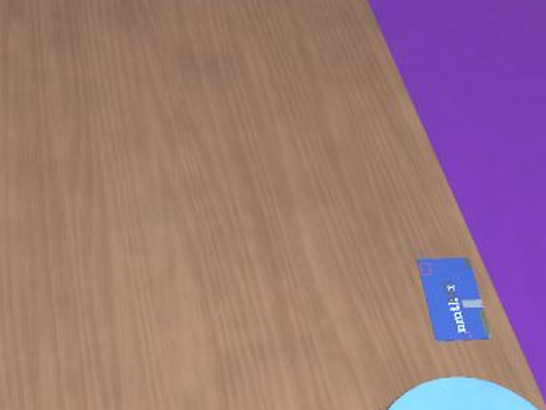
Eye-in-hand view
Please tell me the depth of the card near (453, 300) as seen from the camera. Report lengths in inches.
23.9 inches.

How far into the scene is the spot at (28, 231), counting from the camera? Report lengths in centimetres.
59.9 centimetres.

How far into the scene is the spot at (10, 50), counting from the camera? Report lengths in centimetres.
72.4 centimetres.

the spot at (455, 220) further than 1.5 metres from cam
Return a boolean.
False

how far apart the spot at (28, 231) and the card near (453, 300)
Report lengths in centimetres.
38.9 centimetres.

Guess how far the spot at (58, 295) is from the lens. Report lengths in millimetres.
566 millimetres.

